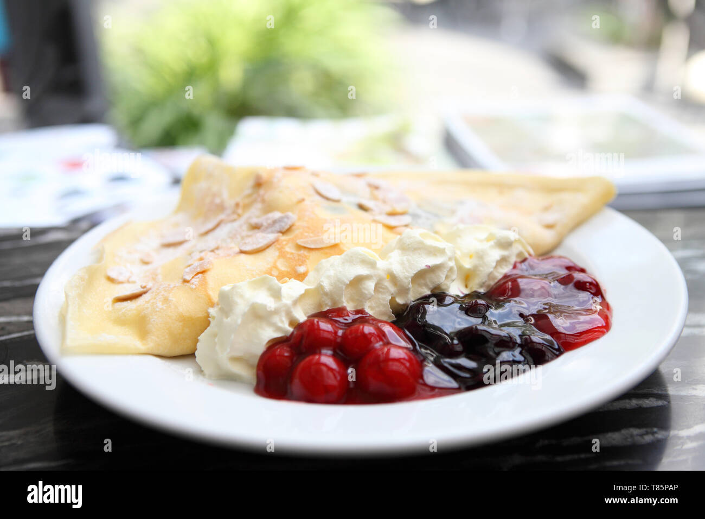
check: width of the cherry at (389, 372) < 0.4 inches? Answer: No
check: width of the almond flake on crepe at (274, 222) < 0.8 inches? Answer: Yes
The crepe at (286, 241) — how long is it? Answer: 9.9 inches
Tell me how long the white plate is, end to end. Answer: 8.3 inches
Checking: how far is the almond flake on crepe at (274, 222) from my camera right now? Answer: 16.1 inches
The sliced almond at (316, 242), length end to end? Answer: 0.7 inches
